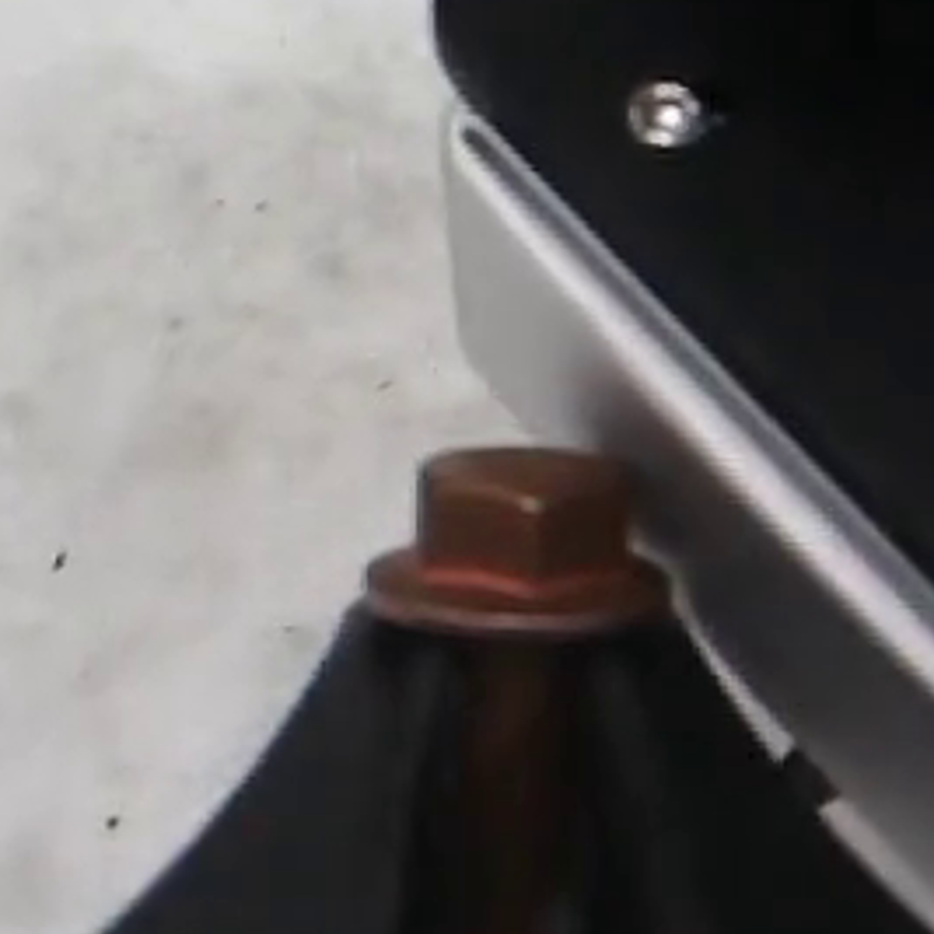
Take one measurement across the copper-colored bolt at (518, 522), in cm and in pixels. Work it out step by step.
Physical size ≈ 1.3 cm
Endpoints: (514, 636), (521, 444)
Size in the image = √((521 - 514)² + (636 - 444)²) = 192 px
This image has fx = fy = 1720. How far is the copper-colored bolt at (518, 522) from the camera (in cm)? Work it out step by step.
Distance = focal length · physical size / size in the image = 1720 · 1.3 / 192 = 11.6 cm
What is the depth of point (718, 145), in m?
0.106
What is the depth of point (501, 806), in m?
0.109
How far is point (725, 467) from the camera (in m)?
0.100
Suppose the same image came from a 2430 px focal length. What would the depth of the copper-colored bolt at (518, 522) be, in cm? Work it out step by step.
Distance = focal length · physical size / size in the image = 2430 · 1.3 / 192 = 16.5 cm
